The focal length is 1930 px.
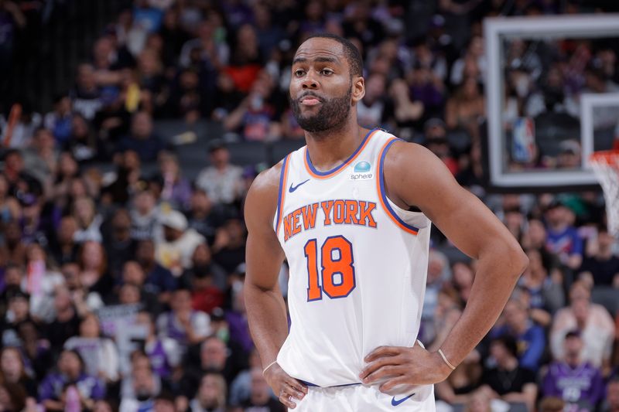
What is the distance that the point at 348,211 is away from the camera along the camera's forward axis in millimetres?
7086

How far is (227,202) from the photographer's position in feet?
75.9

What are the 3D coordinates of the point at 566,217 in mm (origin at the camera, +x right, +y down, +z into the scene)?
(2911, 131, 21812)

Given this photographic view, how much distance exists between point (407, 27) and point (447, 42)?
1967mm

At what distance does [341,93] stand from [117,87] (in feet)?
64.2

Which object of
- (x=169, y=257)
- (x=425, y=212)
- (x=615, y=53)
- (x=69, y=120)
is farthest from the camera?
(x=69, y=120)

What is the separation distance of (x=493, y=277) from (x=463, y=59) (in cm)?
1927

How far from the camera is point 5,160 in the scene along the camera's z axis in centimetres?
2355

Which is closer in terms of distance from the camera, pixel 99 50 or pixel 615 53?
pixel 615 53

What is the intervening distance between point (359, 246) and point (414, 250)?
0.75ft

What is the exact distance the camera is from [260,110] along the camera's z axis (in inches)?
1003

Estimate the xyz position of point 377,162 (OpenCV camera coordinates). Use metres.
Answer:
(0.25, -0.16, 7.18)

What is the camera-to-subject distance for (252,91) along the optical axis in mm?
25766

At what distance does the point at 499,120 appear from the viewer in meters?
17.3

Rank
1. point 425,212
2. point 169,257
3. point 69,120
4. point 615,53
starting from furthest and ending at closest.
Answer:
point 69,120, point 169,257, point 615,53, point 425,212

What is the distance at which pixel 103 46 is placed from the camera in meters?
27.1

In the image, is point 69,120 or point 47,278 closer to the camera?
point 47,278

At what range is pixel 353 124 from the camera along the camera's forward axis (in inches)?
293

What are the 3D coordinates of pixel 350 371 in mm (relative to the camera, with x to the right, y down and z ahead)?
(148, 604, 7031)

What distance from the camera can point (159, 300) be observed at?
20.4 m

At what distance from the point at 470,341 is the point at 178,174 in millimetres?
16957

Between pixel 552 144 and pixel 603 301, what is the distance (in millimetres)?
3859
